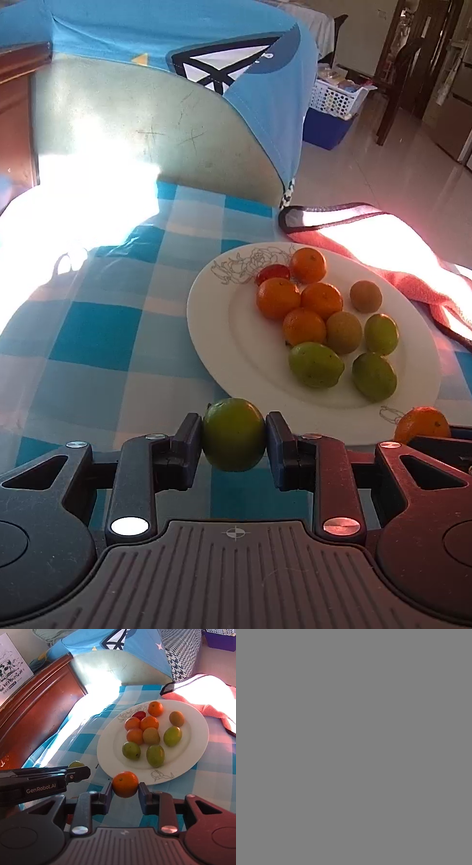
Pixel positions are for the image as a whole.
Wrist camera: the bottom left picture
the small orange near [125, 784]/the white plate near [198, 727] farther from lens:
the white plate
point [42, 708] depth estimate:
40.9 cm
point [119, 788] depth from viewpoint:
12.7 cm
point [150, 777] z-depth:
20.6 cm
measured depth of point [188, 789]:
18.3 cm
distance from camera to point [128, 660]:
37.5 cm
point-to-point distance the small orange near [125, 784]–point [128, 660]:
36.9 cm
